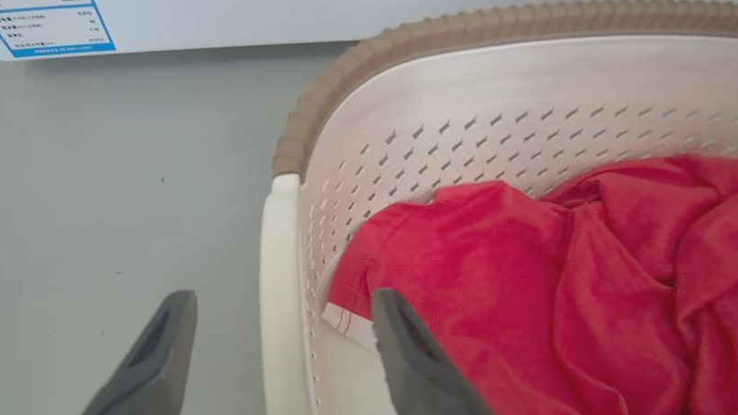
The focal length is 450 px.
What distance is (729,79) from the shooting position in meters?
0.223

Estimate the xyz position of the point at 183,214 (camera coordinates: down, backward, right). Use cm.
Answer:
(0.4, -26.9, -11.8)

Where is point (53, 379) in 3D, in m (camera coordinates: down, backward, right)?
(0.099, -0.221, -0.181)

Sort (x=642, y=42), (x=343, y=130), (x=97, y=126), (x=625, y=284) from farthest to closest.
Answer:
(x=97, y=126) → (x=625, y=284) → (x=642, y=42) → (x=343, y=130)

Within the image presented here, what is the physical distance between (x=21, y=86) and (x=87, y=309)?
0.568 feet

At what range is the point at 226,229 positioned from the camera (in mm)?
270

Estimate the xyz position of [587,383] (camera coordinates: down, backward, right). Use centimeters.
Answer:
(8.5, -22.6, 10.4)

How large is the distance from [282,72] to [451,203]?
153mm

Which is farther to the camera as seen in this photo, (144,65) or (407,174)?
(144,65)

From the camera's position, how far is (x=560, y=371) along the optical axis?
0.775 feet

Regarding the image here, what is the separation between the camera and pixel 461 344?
240mm

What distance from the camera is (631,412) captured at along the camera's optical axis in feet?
0.715

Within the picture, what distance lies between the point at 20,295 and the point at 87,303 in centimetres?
4.3

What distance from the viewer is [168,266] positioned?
25.6 centimetres

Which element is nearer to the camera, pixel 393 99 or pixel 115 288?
pixel 393 99

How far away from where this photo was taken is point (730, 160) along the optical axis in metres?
0.248

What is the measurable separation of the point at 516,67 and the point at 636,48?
51 millimetres

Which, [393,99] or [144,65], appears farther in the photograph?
[144,65]

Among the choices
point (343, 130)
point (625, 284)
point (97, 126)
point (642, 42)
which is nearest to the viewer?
point (343, 130)

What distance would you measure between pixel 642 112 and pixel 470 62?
106 millimetres

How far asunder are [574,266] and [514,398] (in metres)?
0.073

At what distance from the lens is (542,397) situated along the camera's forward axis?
222 mm

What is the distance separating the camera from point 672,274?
8.91 inches
